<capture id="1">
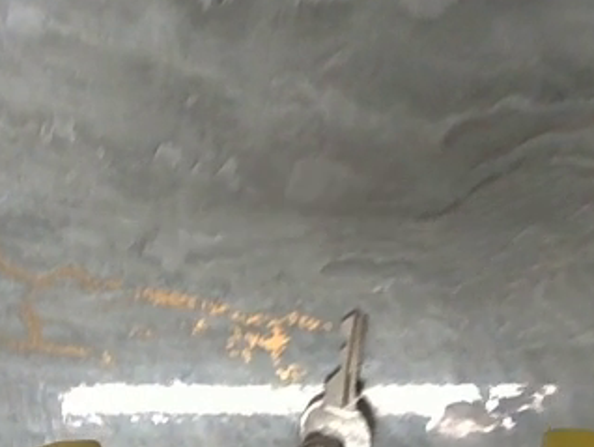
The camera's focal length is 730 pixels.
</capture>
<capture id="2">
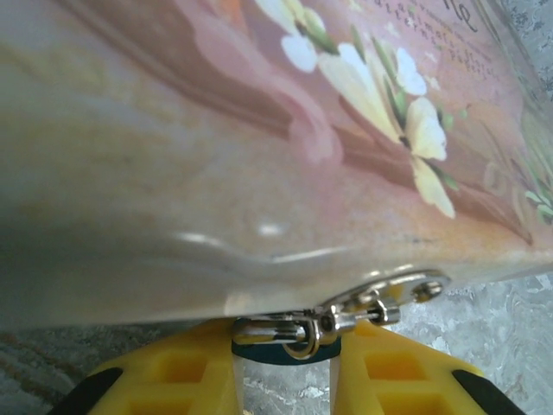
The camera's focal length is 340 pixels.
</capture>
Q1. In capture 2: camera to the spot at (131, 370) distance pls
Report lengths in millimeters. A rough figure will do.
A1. 63

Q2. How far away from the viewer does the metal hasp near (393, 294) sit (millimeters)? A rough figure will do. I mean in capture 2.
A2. 61

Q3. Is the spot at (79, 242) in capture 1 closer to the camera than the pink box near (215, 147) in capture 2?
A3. no

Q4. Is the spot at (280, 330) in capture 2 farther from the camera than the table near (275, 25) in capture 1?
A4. no

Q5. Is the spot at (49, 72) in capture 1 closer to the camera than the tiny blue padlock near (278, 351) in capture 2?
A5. no

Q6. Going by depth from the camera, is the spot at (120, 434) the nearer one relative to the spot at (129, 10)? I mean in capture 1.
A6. no

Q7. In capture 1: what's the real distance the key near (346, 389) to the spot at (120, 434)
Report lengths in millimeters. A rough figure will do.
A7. 50

